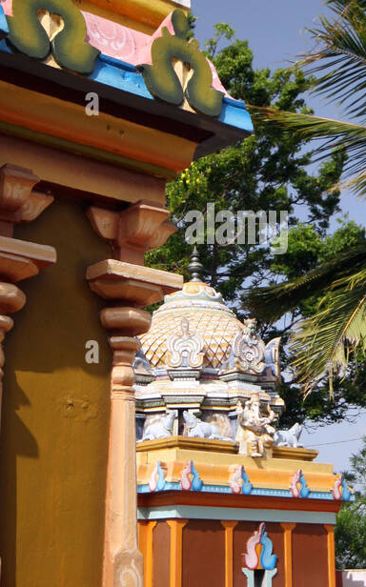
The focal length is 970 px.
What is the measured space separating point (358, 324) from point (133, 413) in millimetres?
6457

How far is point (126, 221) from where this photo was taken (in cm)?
427

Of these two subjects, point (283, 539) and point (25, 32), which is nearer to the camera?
point (25, 32)

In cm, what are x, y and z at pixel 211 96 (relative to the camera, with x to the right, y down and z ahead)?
(13, -88, 429)

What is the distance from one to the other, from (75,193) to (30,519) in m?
1.36

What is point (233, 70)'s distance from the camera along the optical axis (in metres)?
21.5

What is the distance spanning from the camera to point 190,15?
15.1 ft

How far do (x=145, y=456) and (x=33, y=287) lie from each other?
808 cm

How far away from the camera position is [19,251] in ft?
12.4

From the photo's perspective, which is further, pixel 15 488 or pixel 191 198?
pixel 191 198

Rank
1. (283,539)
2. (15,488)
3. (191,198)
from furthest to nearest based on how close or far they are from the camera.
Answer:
(191,198) > (283,539) > (15,488)

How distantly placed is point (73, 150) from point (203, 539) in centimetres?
813

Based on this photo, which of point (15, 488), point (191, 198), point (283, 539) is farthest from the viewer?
point (191, 198)

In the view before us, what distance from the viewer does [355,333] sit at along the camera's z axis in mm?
10137

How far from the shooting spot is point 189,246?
21.0 metres

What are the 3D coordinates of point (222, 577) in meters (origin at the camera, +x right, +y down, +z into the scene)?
(0.47, 3.33, 11.43)

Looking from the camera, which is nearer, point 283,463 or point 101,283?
point 101,283

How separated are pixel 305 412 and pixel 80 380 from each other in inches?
653

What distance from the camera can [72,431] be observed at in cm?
396

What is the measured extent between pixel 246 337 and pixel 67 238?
10.1m

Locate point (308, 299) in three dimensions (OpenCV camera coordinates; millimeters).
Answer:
(1618, 78, 12434)

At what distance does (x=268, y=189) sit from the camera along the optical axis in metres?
22.0

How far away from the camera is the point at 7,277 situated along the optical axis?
380cm
